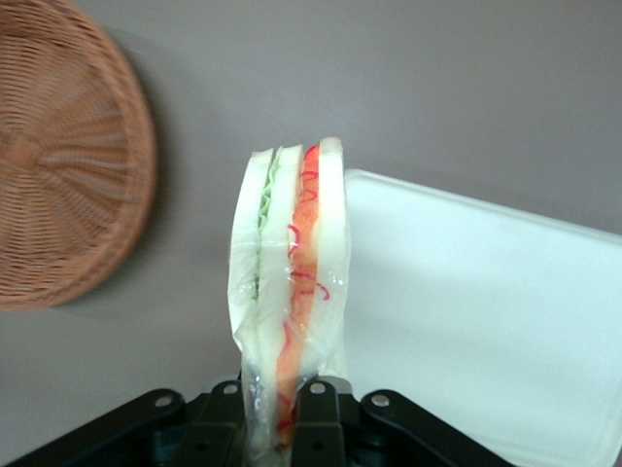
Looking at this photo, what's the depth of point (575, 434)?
Around 41.1 cm
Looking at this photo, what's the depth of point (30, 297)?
Around 34.8 cm
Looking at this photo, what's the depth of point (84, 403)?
Around 42.7 cm
